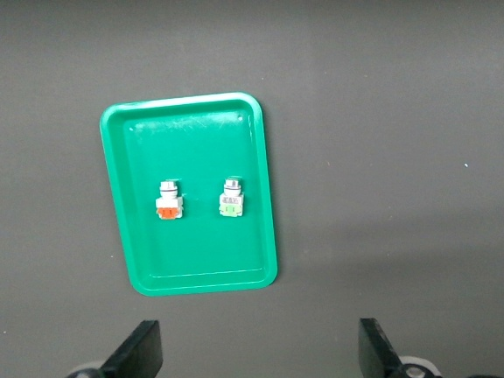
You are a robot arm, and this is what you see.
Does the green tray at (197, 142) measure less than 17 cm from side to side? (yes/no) No.
